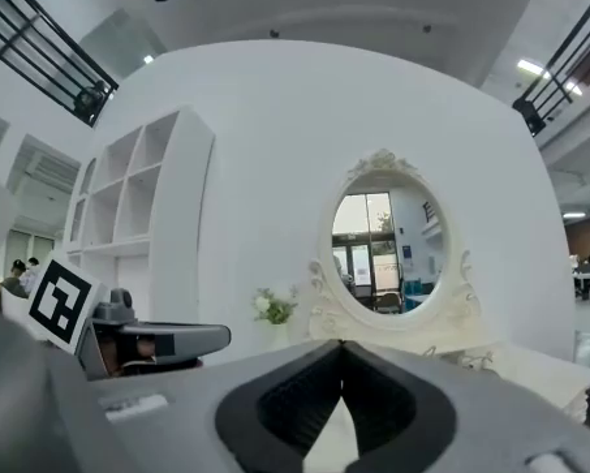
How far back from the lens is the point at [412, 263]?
26.4 inches
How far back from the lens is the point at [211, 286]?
32.9 inches
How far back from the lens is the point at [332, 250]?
28.0 inches
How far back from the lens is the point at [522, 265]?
18.9 inches
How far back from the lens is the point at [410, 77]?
32.9 inches
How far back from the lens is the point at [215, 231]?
35.0 inches
